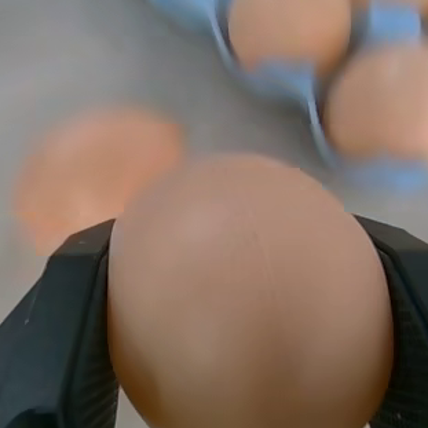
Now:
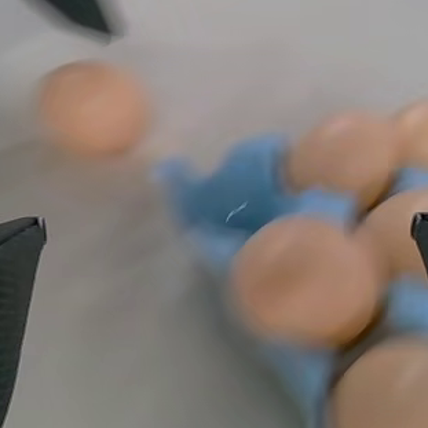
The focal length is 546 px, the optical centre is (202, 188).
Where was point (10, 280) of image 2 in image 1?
on the gripper
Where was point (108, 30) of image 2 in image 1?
out of view
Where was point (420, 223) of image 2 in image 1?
on the gripper
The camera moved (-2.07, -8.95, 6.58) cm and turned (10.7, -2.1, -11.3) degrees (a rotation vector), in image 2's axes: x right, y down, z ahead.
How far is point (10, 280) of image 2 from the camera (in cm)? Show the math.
Same point in image 1: it moves with the camera, so can't triangulate
Estimated depth ≈ 8.5 cm
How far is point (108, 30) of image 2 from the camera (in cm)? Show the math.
Same point in image 1: out of view, so can't triangulate
Estimated depth ≈ 24.2 cm
